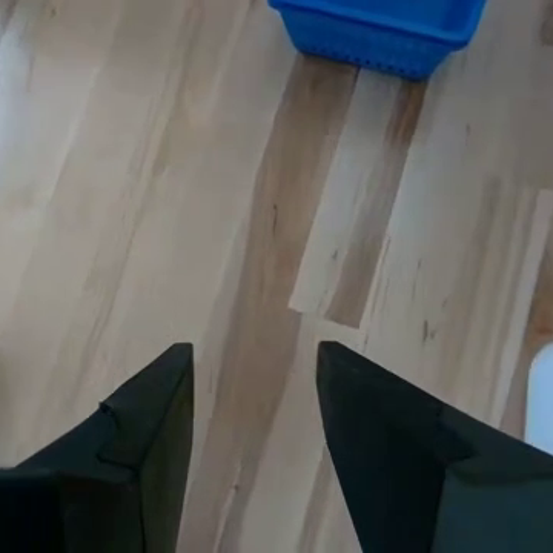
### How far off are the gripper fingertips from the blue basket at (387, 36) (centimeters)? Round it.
24

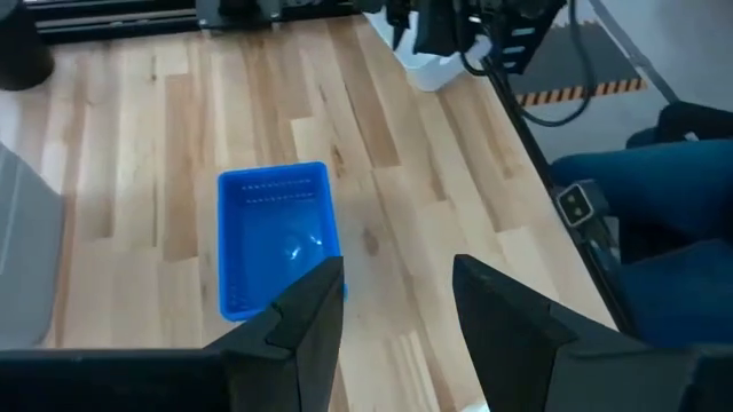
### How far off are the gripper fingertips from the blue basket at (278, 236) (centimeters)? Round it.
34

